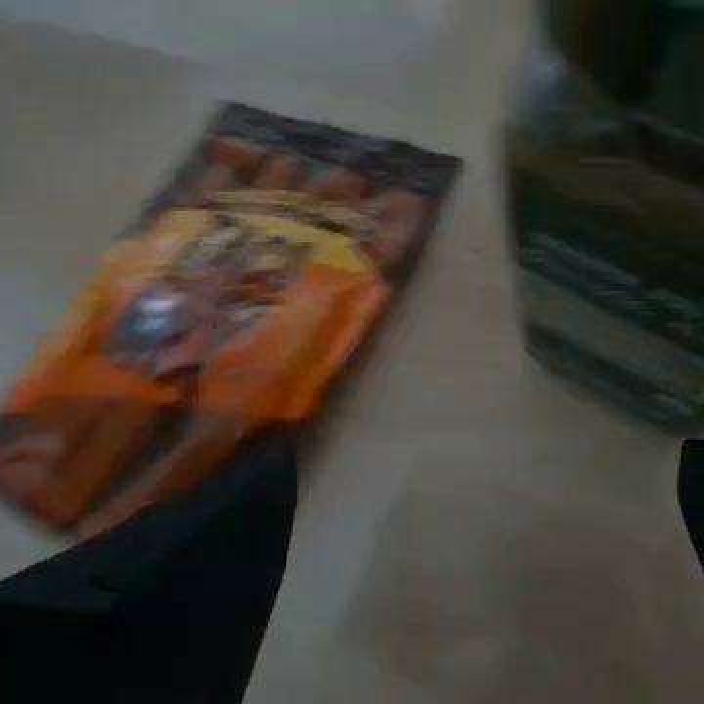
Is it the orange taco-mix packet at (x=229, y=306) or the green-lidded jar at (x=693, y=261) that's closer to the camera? The green-lidded jar.
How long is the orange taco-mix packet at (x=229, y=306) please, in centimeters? 12.1 centimeters.
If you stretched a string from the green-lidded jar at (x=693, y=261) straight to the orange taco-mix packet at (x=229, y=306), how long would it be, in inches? 4.3 inches.
